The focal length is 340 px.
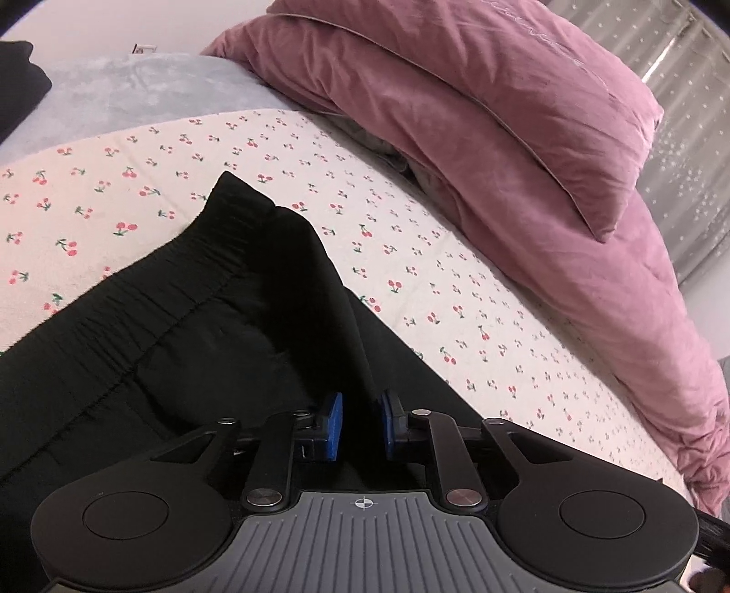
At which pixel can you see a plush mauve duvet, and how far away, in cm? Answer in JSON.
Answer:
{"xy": [525, 151], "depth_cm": 36.9}

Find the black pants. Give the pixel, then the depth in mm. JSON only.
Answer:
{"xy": [192, 347], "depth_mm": 139}

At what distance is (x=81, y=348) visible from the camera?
10.5cm

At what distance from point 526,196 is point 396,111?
0.650ft

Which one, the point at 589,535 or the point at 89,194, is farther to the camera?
the point at 89,194

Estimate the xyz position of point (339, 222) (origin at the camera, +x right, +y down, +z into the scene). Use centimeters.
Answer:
(-2.3, -7.9, 28.8)

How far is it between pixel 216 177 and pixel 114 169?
8.5 centimetres

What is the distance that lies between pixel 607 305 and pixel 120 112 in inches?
24.59

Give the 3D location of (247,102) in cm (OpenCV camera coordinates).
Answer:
(-14.8, -26.3, 34.6)

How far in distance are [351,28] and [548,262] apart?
0.424m

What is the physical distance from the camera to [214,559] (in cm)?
4.0

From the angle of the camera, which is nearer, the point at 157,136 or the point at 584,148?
the point at 157,136

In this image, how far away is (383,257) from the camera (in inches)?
11.45

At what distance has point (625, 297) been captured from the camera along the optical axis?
0.395 meters

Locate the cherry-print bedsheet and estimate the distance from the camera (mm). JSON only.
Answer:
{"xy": [411, 256], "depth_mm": 320}

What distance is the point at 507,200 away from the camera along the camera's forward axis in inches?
15.17

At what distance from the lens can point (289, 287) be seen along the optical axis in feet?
0.548

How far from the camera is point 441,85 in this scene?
1.180 feet

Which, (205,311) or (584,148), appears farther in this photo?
(584,148)

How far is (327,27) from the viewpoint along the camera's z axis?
0.362 m
